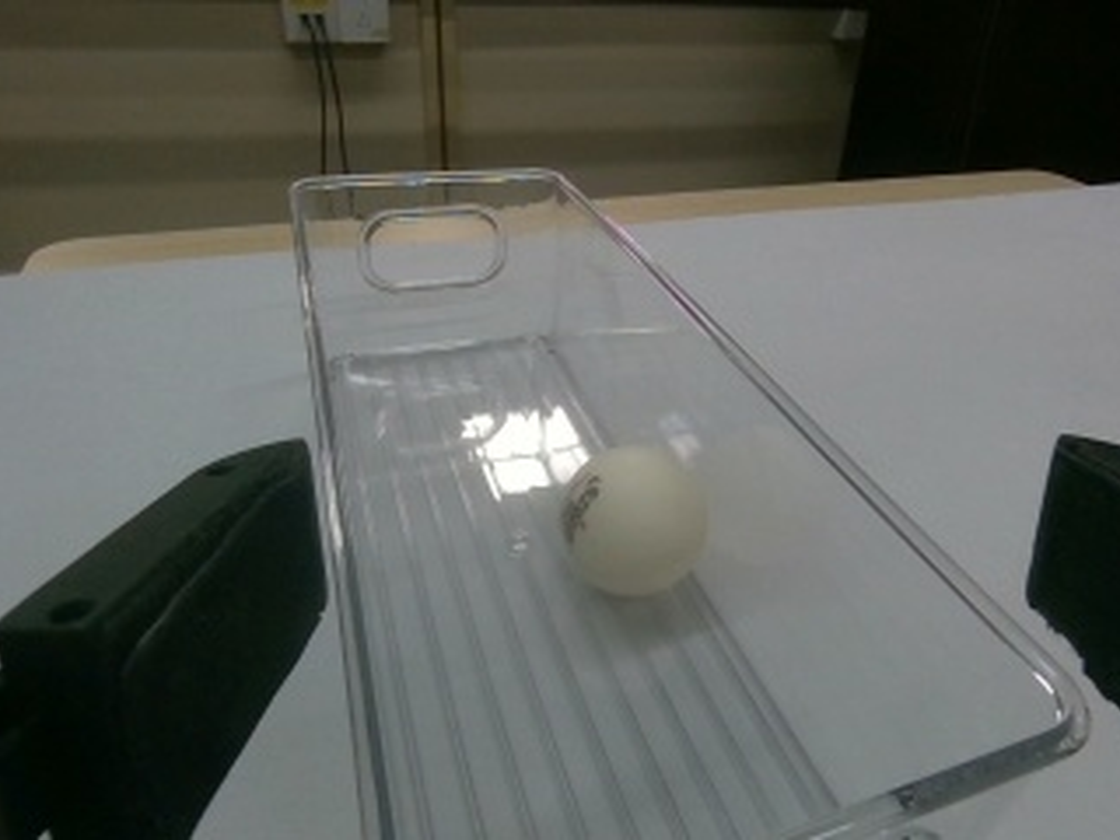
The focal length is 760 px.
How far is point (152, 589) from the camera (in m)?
0.061
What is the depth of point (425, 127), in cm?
145.4
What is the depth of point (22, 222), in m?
1.292
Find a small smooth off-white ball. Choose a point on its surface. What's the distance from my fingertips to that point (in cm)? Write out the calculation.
Where the fingertips would meet: at (663, 471), depth ≈ 11.4 cm
Small smooth off-white ball: at (638, 523), depth ≈ 19.3 cm
Forward = object depth - fingertip depth = 19.3 - 11.4 = 7.9 cm
Right of the fingertips ≈ 0.0 cm
Down from the fingertips ≈ 1.8 cm
Distance = sqrt(forward^2 + right^2 + down^2) = sqrt(7.9^2 + 0.0^2 + 1.8^2) = 8.1 cm
